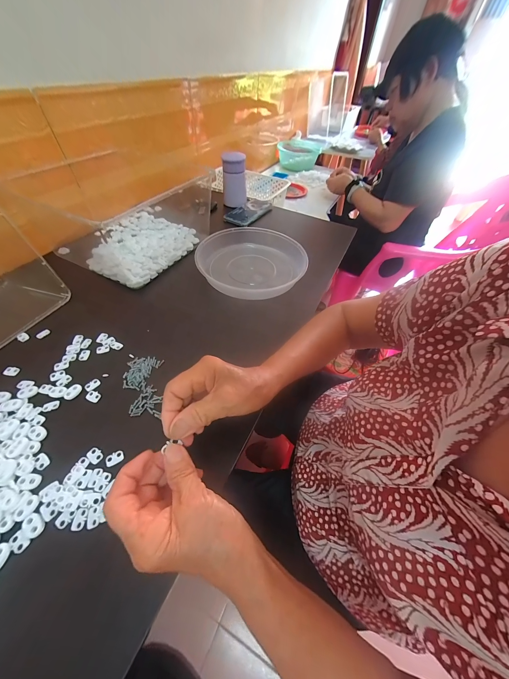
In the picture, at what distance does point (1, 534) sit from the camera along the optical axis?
22.7 centimetres

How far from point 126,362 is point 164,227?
431 mm

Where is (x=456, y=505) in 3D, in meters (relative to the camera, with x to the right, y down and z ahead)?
(0.137, 0.112, 0.157)

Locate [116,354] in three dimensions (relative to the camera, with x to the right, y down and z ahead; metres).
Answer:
(-0.219, 0.023, 0.370)

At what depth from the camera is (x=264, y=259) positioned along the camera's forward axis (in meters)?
0.55

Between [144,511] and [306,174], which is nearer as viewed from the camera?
[144,511]

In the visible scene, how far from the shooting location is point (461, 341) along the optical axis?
0.644 feet

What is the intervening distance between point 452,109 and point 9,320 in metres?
1.35

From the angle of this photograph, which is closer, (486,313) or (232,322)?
(486,313)

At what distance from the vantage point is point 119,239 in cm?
55.8

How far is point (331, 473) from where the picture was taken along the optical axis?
30.6cm

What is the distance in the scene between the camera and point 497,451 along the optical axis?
0.15m

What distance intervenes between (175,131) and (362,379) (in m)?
0.99

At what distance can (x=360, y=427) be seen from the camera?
0.843ft

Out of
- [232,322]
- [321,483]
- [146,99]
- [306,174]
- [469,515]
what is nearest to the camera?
[469,515]

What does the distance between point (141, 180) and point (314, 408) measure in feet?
2.51

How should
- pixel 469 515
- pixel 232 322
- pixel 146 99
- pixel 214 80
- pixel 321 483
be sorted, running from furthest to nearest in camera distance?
pixel 214 80, pixel 146 99, pixel 232 322, pixel 321 483, pixel 469 515

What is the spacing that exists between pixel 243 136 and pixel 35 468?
165.3 centimetres

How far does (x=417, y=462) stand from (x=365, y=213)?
0.94 m

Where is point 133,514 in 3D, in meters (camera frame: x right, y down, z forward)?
(-0.087, 0.126, 0.167)

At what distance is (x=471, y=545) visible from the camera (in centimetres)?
15.4

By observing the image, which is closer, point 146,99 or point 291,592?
point 291,592

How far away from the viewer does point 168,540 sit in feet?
0.53
